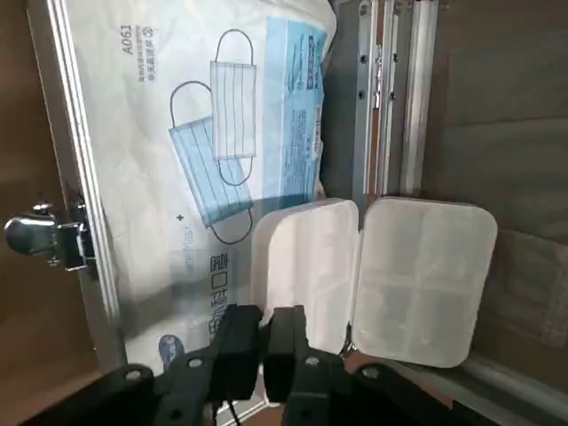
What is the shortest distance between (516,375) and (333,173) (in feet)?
0.558

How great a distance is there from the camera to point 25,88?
0.195 meters

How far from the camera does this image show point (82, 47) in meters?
0.133

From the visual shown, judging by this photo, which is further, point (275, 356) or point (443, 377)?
point (443, 377)

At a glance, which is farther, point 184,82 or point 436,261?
point 436,261

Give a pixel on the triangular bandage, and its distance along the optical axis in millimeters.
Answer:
(417,275), 212 millimeters

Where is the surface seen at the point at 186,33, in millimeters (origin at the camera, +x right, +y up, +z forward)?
(-45, 82, 152)

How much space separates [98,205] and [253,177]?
0.086 meters

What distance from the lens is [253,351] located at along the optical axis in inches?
4.36

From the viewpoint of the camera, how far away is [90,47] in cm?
13.5

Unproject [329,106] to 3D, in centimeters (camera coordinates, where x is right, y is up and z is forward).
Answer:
(2.8, 7.2, 22.4)

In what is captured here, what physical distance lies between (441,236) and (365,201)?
50 mm

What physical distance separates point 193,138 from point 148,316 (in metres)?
0.097

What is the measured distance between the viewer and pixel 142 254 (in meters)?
0.171

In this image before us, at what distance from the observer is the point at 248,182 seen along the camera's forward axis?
19.3 centimetres

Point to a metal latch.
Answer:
(39,234)

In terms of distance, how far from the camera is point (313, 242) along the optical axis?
184 mm

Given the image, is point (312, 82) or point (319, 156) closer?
point (312, 82)

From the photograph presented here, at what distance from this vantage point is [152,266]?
0.176 meters
